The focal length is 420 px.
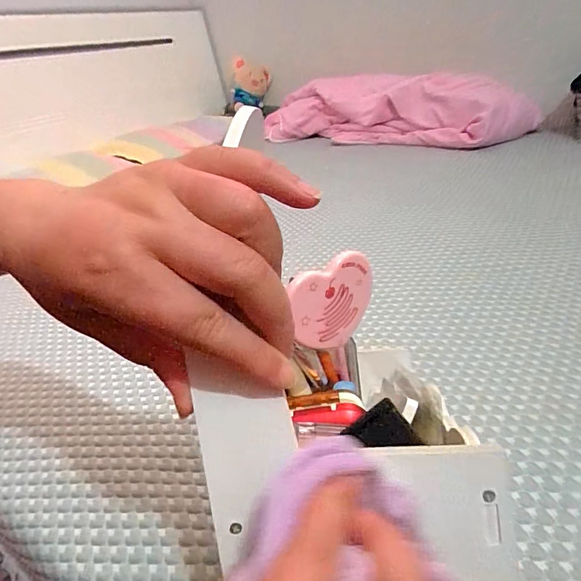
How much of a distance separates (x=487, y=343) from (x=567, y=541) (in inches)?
9.63

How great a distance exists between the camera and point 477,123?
132.0 cm

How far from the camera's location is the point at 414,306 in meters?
0.611

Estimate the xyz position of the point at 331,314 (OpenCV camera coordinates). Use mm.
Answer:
(28, 16, 285)

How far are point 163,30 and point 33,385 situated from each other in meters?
1.938

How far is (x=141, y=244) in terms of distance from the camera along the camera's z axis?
156 mm

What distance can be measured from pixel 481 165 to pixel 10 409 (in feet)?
4.608

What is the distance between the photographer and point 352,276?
0.286 metres

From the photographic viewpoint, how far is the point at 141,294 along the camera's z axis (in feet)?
0.505

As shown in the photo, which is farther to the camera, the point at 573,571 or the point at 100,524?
the point at 100,524

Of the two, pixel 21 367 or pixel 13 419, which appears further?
pixel 21 367

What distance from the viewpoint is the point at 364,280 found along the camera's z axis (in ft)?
0.960

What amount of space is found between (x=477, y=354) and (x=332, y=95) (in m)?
1.633

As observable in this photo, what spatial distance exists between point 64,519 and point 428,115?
164.4cm

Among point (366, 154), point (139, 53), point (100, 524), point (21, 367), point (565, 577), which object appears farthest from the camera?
point (139, 53)

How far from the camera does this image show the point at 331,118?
1.754m

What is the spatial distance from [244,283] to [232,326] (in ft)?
0.070

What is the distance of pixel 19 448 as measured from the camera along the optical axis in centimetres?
47.1

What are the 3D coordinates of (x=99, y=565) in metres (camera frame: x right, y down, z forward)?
(-0.164, 0.236, 0.358)

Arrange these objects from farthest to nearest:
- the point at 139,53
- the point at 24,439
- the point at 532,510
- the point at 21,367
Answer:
the point at 139,53, the point at 21,367, the point at 24,439, the point at 532,510

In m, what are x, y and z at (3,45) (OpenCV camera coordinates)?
(-1.099, -0.936, 1.596)

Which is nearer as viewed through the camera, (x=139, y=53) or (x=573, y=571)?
(x=573, y=571)

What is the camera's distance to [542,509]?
34.8 centimetres
